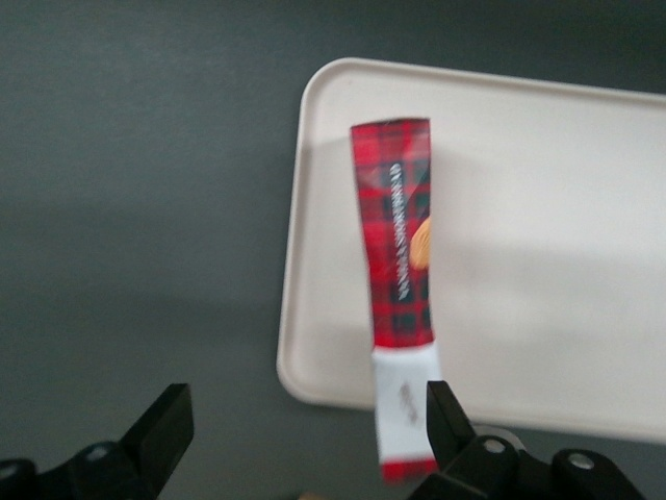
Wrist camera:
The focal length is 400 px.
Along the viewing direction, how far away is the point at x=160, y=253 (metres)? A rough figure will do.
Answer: The point at x=160, y=253 appears at a camera distance of 0.32 m.
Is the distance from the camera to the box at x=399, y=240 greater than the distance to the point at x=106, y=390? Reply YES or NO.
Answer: NO
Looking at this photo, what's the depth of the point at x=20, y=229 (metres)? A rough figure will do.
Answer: The point at x=20, y=229 is at a depth of 0.32 m.
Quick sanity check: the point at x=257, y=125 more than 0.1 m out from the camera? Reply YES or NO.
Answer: YES
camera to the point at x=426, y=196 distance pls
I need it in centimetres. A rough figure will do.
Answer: Looking through the camera, the point at x=426, y=196 is about 20 cm away.
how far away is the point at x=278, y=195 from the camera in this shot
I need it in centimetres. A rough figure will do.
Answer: The point at x=278, y=195 has a depth from the camera of 31 cm.
